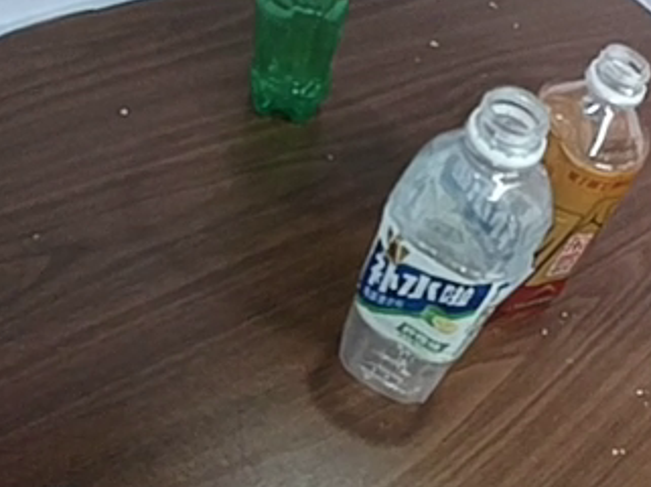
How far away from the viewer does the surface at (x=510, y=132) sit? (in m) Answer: Somewhere near 0.245 metres.
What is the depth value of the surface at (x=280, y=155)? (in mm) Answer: The camera is 477 millimetres from the surface at (x=280, y=155).
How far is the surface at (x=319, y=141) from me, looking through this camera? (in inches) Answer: Close to 19.4 inches.
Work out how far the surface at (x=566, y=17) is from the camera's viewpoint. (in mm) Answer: 665 millimetres from the camera.
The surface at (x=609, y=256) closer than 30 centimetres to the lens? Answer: no
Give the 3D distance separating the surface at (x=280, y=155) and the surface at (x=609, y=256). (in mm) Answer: It's about 249 millimetres.
